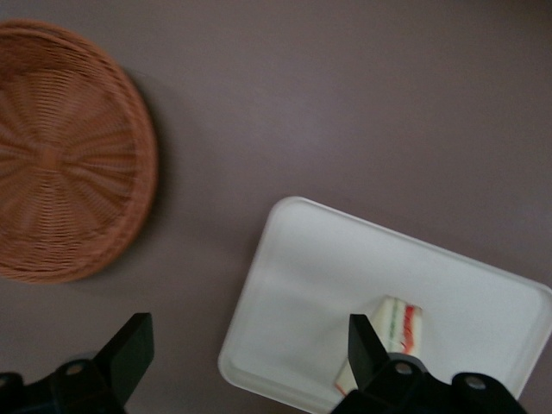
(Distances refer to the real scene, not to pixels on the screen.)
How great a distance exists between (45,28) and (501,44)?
0.51 meters

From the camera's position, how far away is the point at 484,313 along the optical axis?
0.42m

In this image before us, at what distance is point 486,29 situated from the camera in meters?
0.39

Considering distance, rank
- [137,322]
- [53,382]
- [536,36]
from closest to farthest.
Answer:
[53,382]
[137,322]
[536,36]

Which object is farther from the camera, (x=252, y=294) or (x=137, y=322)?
(x=252, y=294)

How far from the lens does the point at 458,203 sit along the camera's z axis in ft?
1.34

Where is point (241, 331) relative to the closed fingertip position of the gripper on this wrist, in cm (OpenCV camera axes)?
(-3.7, 10.6, 27.6)

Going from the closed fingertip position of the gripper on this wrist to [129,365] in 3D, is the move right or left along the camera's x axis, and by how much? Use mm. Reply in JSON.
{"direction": "left", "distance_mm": 44}

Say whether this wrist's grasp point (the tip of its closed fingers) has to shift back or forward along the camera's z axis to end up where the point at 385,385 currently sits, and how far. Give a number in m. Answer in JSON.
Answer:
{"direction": "back", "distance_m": 0.067}

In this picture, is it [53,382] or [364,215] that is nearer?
[53,382]

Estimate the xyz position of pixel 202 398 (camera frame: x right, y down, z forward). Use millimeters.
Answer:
(-104, 257, 455)

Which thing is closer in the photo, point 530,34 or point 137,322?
point 137,322

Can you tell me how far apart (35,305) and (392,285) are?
18.77 inches

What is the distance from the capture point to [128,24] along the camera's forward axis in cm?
40.5

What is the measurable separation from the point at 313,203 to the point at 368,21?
0.23 metres

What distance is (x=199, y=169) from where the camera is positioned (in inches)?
16.53

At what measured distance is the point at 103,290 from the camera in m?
0.44

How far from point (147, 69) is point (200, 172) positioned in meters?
0.14

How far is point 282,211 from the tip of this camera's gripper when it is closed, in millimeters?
259

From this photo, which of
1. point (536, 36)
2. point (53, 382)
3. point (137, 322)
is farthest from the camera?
point (536, 36)

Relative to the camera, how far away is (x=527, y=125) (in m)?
0.40

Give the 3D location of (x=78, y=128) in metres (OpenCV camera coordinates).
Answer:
(-0.246, -0.102, 0.409)

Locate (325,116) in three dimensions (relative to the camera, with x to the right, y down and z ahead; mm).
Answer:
(57, -116, 406)

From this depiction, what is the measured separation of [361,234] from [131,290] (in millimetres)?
310

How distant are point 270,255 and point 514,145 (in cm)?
32.4

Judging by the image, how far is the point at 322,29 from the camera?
39.5cm

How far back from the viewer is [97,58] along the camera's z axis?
1.159 feet
